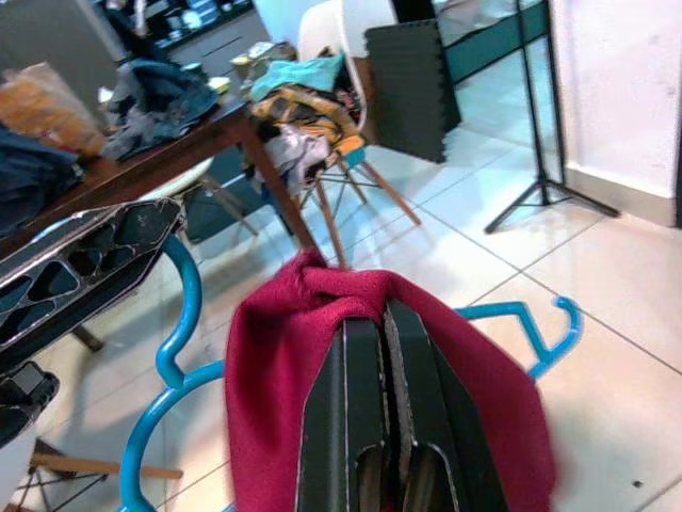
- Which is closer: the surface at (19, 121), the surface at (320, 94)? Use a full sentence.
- Weighing the surface at (19, 121) against the surface at (320, 94) for camera distance, the nearer is the surface at (19, 121).
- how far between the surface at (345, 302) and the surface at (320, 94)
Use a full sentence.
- The distance of the surface at (345, 302) from the surface at (320, 94) is about 132.6 centimetres.
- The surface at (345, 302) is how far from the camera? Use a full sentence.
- In this image, the depth of the surface at (345, 302) is roughly 9.7 centimetres.
